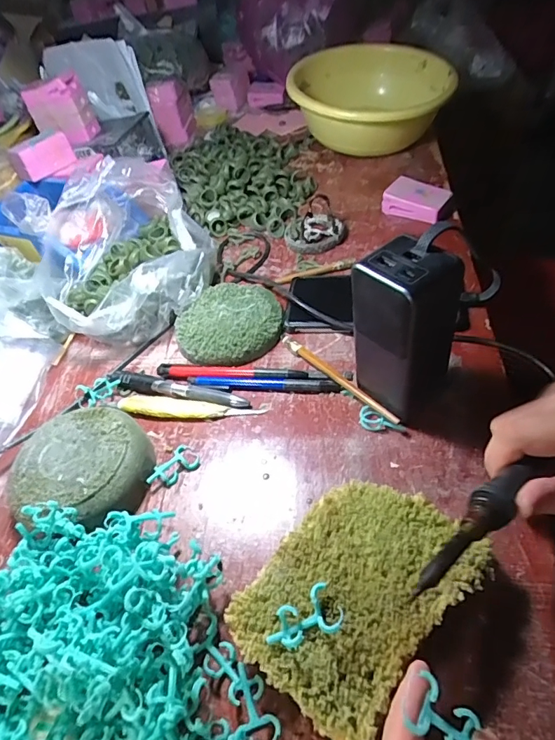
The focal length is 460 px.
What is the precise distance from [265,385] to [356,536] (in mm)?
168

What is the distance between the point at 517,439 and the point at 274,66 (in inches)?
34.48

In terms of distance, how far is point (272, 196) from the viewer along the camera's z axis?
0.619m

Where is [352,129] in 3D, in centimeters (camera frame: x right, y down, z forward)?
(10.2, -32.4, 62.2)

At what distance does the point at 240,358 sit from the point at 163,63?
24.17 inches

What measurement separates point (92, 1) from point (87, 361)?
949 mm

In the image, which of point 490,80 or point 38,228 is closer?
point 38,228

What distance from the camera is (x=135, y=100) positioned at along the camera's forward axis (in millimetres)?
761

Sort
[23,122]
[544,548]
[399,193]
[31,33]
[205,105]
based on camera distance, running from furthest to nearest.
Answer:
1. [31,33]
2. [205,105]
3. [23,122]
4. [399,193]
5. [544,548]

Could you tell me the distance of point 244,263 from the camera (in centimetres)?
54.0

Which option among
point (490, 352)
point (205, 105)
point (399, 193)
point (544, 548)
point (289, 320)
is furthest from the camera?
point (205, 105)

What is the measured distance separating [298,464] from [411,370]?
0.361 ft

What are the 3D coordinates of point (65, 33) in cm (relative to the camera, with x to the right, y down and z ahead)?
(-47.0, -74.6, 102.1)

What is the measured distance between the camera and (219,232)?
585 mm

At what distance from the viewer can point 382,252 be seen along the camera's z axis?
294 millimetres

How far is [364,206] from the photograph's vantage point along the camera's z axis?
58.3cm

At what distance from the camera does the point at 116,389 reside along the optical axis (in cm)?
43.1

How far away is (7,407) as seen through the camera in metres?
0.433

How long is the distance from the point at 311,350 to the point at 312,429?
0.095 metres

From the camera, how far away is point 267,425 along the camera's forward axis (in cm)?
38.0

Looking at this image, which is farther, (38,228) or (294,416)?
(38,228)

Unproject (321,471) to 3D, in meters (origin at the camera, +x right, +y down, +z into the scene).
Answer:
(0.033, 0.076, 0.346)

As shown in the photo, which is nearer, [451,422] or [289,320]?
[451,422]
